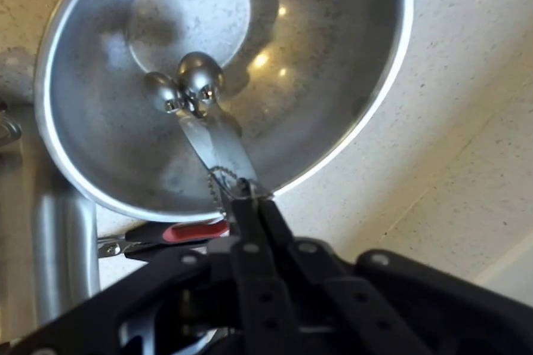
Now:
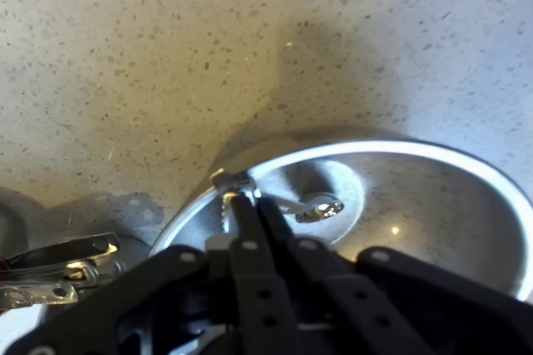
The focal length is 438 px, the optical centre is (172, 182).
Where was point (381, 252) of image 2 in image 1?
on the gripper
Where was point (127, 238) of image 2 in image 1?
[20, 106]
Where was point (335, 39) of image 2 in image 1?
out of view
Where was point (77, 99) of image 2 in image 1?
out of view
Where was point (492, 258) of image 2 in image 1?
[372, 8]
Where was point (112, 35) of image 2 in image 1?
out of view
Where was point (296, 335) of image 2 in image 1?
on the gripper
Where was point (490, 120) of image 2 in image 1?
out of view
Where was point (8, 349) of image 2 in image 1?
on the gripper
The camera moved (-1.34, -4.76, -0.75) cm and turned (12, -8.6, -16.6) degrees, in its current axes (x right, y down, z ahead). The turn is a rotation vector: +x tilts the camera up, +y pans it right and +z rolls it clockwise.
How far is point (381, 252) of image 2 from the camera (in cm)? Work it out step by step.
In image 1: it moves with the camera, so can't triangulate
Depth: about 12.3 cm
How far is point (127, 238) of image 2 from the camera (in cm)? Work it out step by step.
In image 1: (20, 106)
Lens distortion: small
With the camera's turn undone = (20, 106) rotated by (-12, 8.6, 16.6) degrees = (106, 170)
Shift in y = 170 - 238 = -68 px
Pixels from centre = 170 - 182 = -12 px
Depth = (focal length * move down - pixels from centre * move ahead) / shift = (438 * (-4.76) - (-12) * (-0.75)) / (-68) = (-2084.88 - 9) / (-68) = -2093.88 / (-68) = 30.8 cm
